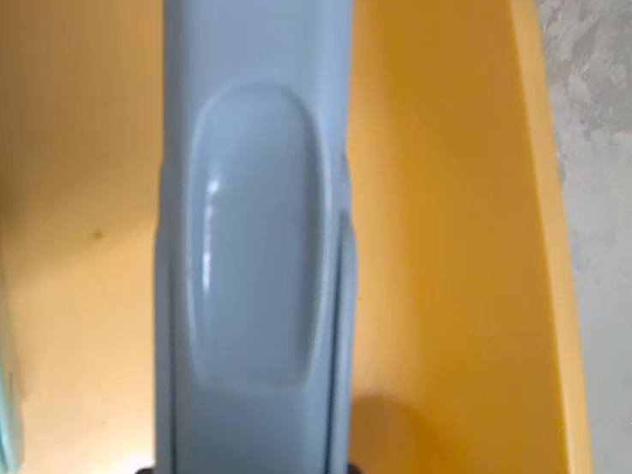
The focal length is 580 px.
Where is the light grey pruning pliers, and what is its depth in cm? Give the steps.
Pixel: (261, 64)
Endpoints: (162, 175), (349, 179)
Apparent size = √((349 − 162)² + (179 − 175)²) = 187 px
Real size ≈ 2.1 cm
Depth = focal length × real size ÷ apparent size = 580 × 2.1 ÷ 187 = 6.5 cm
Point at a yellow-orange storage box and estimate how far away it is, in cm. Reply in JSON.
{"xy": [458, 108], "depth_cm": 17.3}
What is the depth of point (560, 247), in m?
0.152
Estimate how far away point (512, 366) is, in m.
0.164
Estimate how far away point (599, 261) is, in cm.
23.3
